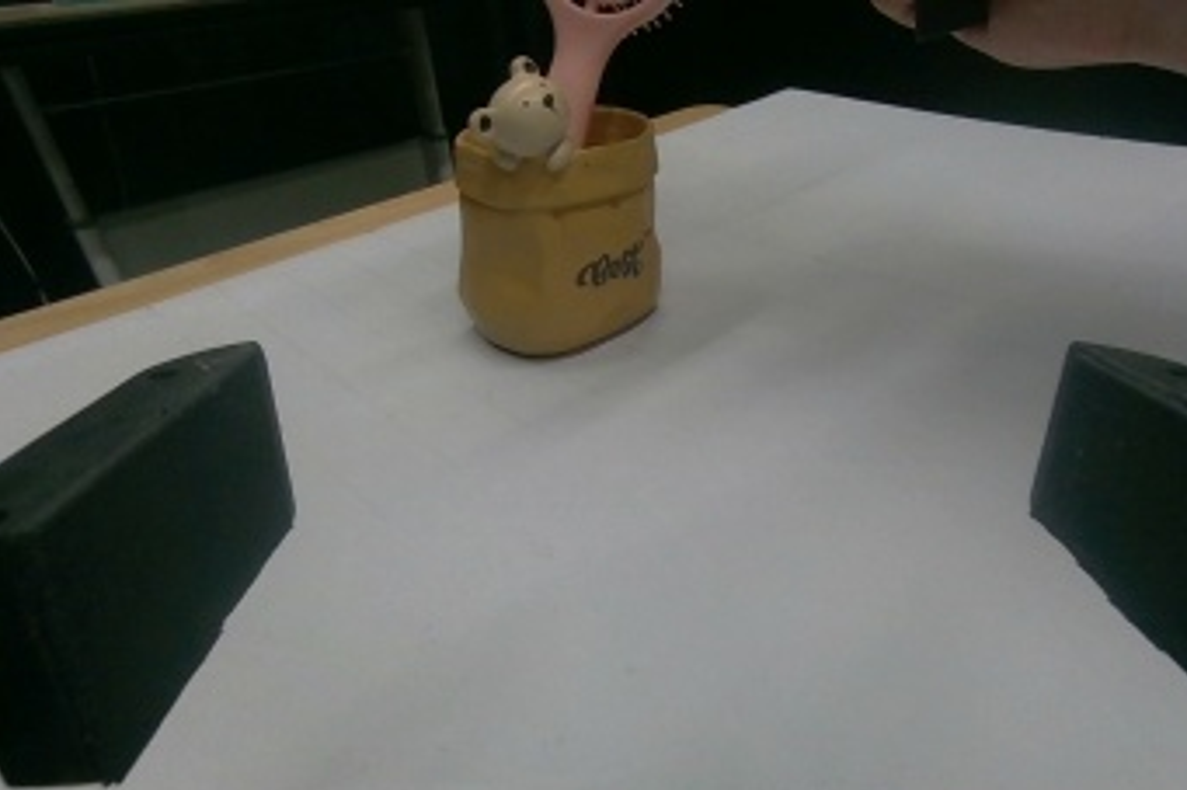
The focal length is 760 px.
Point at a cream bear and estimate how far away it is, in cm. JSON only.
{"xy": [523, 120], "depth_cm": 24.3}
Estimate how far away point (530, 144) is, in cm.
24.8
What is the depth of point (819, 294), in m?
0.34
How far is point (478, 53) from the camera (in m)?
1.80
